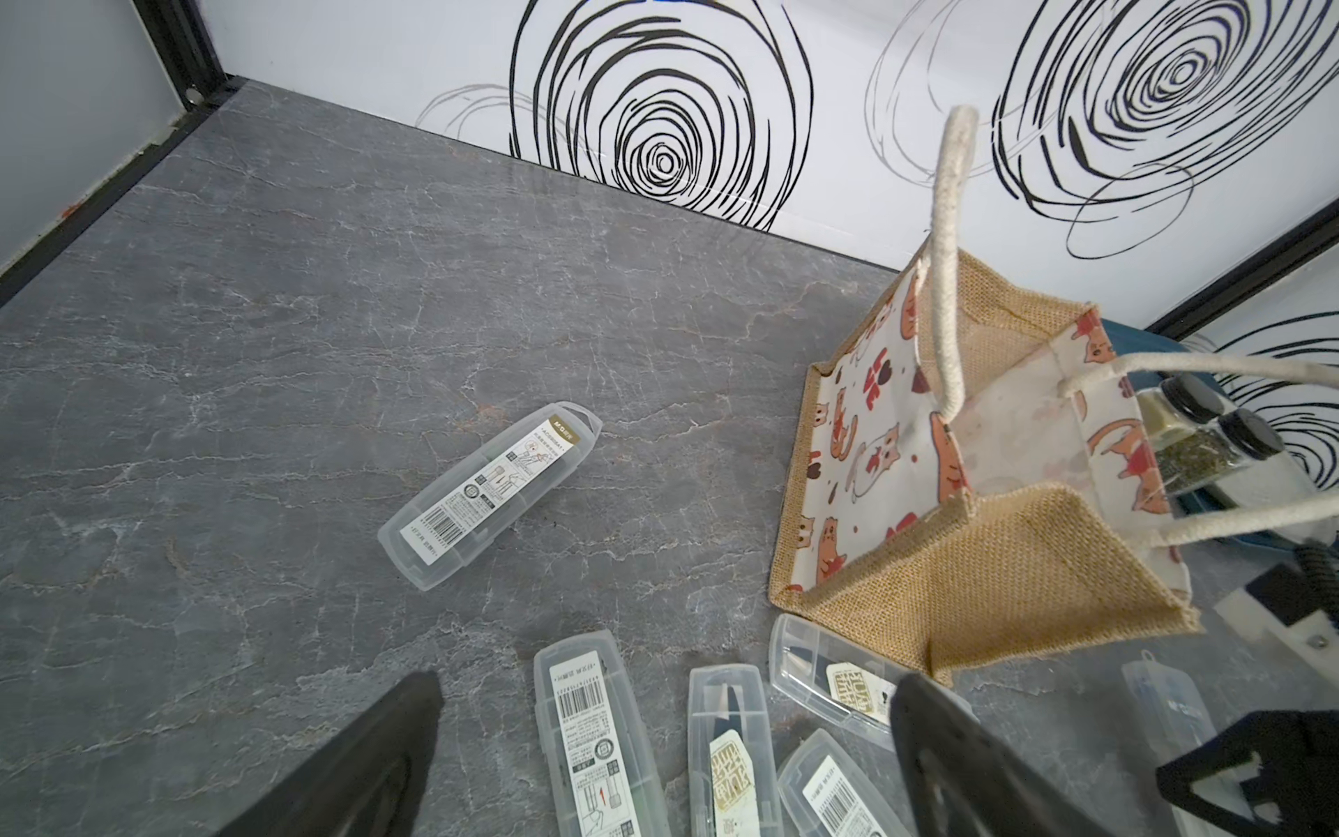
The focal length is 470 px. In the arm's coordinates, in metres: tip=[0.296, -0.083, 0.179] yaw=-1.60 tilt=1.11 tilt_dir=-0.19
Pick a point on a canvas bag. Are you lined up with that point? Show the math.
Canvas bag: pixel (955, 498)
Going straight down, the gripper lands at: (563, 737)
Error right in the image ~ 0.134 m
Error up in the image ~ 0.073 m
Image right, in the arm's axes = (cos(yaw), sin(yaw)) = (cos(-1.60), sin(-1.60)) = (-0.029, -1.000)
Image up, in the arm's axes = (-sin(yaw), cos(yaw)) = (1.000, -0.029)
Move = error right * image right + error up * image up = 0.134 * (-0.029, -1.000) + 0.073 * (1.000, -0.029) = (0.069, -0.136) m
New position = tip + move = (0.296, -0.083) + (0.069, -0.136) = (0.365, -0.219) m
Distance to move = sqrt(0.069**2 + (-0.136)**2) = 0.153 m
Lined up (within 0.02 m)? 0.153 >= 0.02, so no
